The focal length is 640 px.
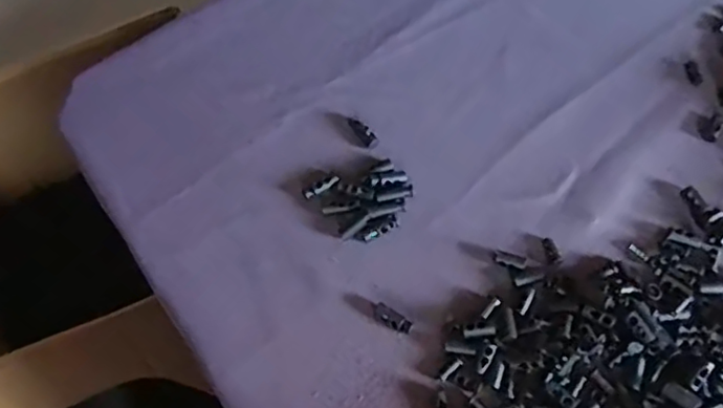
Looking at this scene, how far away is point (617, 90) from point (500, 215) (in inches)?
5.08

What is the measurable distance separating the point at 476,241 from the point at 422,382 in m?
0.094

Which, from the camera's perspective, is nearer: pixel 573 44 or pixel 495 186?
pixel 495 186

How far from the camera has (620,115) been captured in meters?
0.431

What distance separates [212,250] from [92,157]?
11.3cm

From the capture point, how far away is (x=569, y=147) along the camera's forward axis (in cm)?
42.3

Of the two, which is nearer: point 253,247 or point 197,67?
point 253,247

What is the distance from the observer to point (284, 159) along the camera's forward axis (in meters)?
0.427

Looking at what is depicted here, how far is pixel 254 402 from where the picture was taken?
0.363 meters

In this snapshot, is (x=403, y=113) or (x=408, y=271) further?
(x=403, y=113)

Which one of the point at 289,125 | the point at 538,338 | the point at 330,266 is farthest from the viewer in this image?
the point at 289,125

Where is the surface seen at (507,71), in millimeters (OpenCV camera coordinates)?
(104, -94, 454)

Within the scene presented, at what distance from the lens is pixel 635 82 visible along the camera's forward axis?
0.443 metres

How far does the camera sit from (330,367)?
36.8cm

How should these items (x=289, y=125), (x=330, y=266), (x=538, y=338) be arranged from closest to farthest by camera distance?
(x=538, y=338)
(x=330, y=266)
(x=289, y=125)

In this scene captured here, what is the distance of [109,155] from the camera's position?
0.436 metres

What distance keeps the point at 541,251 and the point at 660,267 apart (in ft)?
0.229

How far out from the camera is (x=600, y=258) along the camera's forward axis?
0.388 meters

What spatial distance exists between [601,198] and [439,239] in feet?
0.351

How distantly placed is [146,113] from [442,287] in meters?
0.236

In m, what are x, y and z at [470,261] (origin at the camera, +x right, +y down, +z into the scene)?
(0.067, 0.035, 0.392)

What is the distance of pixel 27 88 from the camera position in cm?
83.4

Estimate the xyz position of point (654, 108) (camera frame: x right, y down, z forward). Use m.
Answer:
(0.199, -0.065, 0.431)
